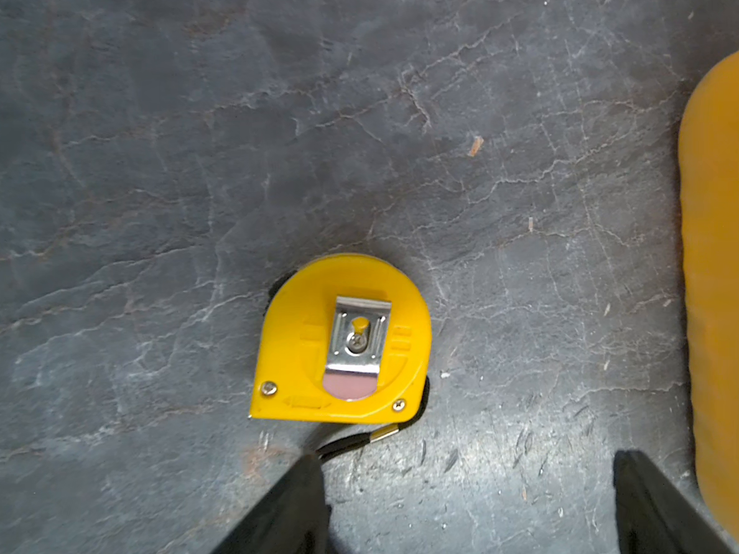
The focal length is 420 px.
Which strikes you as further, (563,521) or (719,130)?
(563,521)

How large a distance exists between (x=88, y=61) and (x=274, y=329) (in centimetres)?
10.1

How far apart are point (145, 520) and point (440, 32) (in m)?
0.201

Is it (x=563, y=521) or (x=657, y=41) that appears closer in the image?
(x=657, y=41)

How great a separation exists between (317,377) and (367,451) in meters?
0.048

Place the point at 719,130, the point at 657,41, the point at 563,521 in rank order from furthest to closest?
1. the point at 563,521
2. the point at 657,41
3. the point at 719,130

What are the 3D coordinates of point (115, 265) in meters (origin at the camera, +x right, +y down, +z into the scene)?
(-0.083, -0.005, 0.165)

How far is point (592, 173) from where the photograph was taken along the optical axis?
0.166m

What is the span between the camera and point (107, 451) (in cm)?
17.3

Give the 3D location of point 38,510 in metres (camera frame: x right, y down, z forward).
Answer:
(-0.106, 0.072, 0.175)

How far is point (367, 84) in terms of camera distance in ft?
0.520

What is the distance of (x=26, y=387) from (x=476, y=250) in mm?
159

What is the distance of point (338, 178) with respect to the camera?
0.163 m

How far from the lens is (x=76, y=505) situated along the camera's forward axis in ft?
0.575

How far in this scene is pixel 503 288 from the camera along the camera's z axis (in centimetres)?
17.2

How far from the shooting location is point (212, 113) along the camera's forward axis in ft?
0.520

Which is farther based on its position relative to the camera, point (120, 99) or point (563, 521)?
point (563, 521)

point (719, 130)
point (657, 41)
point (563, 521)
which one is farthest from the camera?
point (563, 521)

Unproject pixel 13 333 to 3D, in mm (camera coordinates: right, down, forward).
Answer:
(-111, 16, 166)

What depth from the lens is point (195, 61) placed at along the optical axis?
6.14 inches

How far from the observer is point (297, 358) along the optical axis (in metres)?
0.148

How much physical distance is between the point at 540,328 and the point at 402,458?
78 mm

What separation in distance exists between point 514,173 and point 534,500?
0.455 ft
